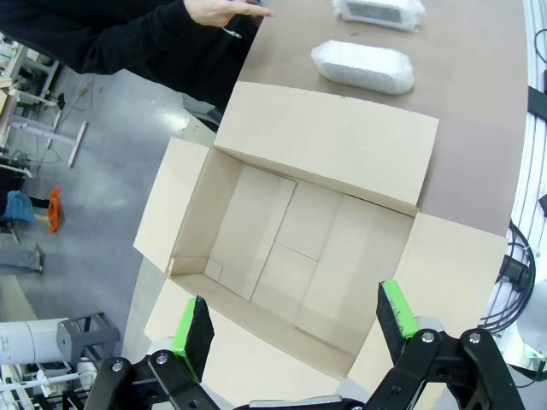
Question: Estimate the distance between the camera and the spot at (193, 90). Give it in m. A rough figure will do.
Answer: Around 0.85 m.

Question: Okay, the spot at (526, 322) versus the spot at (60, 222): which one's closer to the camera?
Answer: Pretty sure it's the spot at (526, 322).

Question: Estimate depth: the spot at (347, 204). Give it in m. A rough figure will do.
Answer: Around 0.50 m.

